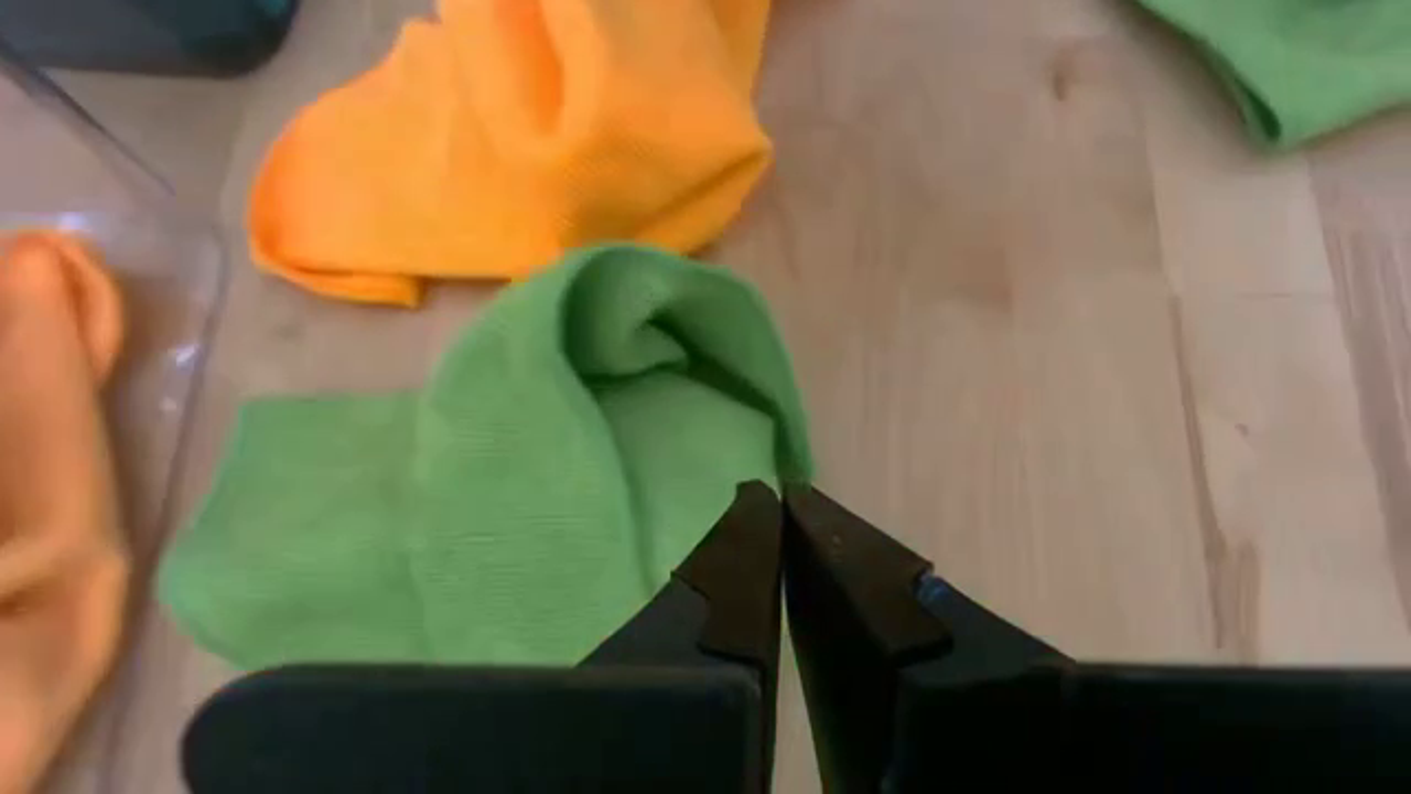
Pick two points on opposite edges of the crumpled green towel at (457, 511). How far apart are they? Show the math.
Physical size ≈ 15.6 cm
Edges: (192, 635), (788, 359)
Size in pixels = √((788 - 192)² + (635 - 359)²) = 657 px
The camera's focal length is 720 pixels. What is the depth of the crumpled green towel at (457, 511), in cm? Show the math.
Depth = focal length · physical size / size in pixels = 720 · 15.6 / 657 = 17.1 cm
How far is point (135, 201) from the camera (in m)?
0.266
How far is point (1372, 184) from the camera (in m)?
0.220
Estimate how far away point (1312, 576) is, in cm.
19.0
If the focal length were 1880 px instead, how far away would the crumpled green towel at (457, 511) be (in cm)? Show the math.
Depth = focal length · physical size / size in pixels = 1880 · 15.6 / 657 = 44.6 cm
